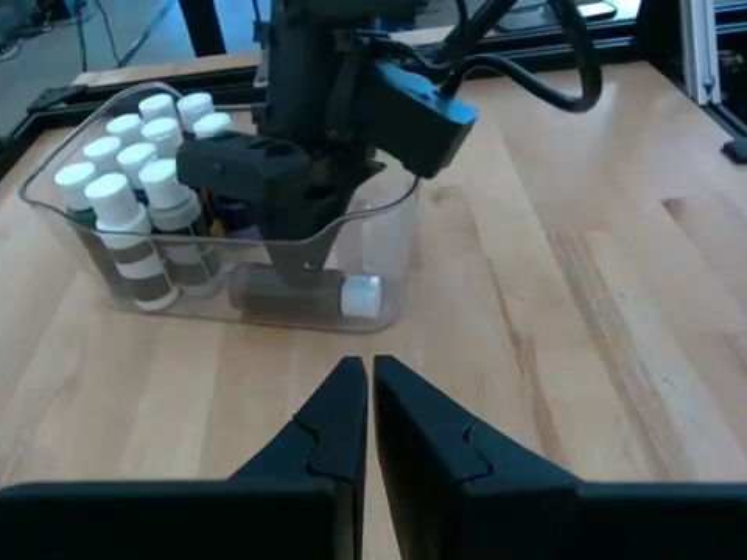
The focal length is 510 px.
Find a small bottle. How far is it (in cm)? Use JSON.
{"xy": [120, 212], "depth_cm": 31.2}
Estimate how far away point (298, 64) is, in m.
0.243
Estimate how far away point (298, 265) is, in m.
0.302
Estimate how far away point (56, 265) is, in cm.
43.6
